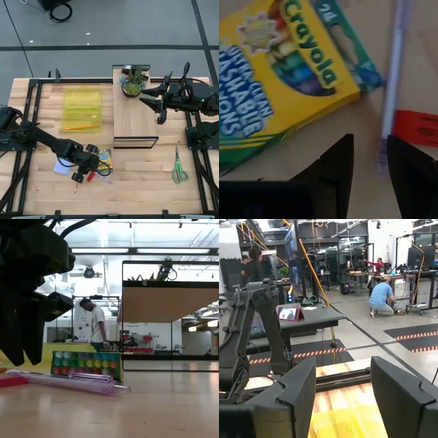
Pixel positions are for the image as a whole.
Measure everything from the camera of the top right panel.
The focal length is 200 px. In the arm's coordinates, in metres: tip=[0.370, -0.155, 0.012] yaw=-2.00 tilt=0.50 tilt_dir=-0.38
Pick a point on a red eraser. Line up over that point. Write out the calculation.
Red eraser: pixel (434, 129)
Spot straight below the gripper: (372, 145)
Gap right in the image: about 0.038 m
Gap up in the image: about 0.010 m
Image right, in the arm's axes = (cos(yaw), sin(yaw)) = (cos(-2.00), sin(-2.00)) = (-0.416, -0.909)
Image up, in the arm's axes = (-sin(yaw), cos(yaw)) = (0.909, -0.416)
Move = gap right * image right + gap up * image up = 0.038 * (-0.416, -0.909) + 0.010 * (0.909, -0.416) = (-0.007, -0.039) m
Target = tip + move = (0.370, -0.155) + (-0.007, -0.039) = (0.363, -0.194) m
Length of the move = sqrt((-0.007)^2 + (-0.039)^2) = 0.040 m
Already lined up (within 0.02 m)? 0.040 >= 0.02, so no
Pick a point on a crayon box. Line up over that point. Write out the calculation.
Crayon box: pixel (250, 85)
Spot straight below the gripper: (372, 145)
Gap right in the image: about -0.064 m
Gap up in the image: about 0.032 m
Image right, in the arm's axes = (cos(yaw), sin(yaw)) = (cos(-2.00), sin(-2.00)) = (-0.416, -0.909)
Image up, in the arm's axes = (-sin(yaw), cos(yaw)) = (0.909, -0.416)
Move = gap right * image right + gap up * image up = -0.064 * (-0.416, -0.909) + 0.032 * (0.909, -0.416) = (0.056, 0.045) m
Target = tip + move = (0.370, -0.155) + (0.056, 0.045) = (0.426, -0.110) m
Length of the move = sqrt(0.056^2 + 0.045^2) = 0.072 m
Already lined up (within 0.02 m)? 0.072 >= 0.02, so no
